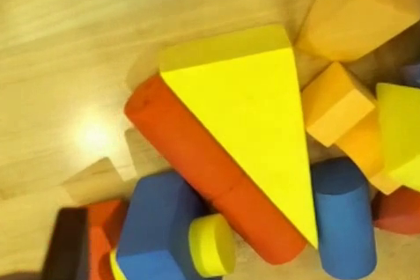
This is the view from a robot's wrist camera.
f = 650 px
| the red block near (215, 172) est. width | 1.2in |
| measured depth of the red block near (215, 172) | 15.6in |
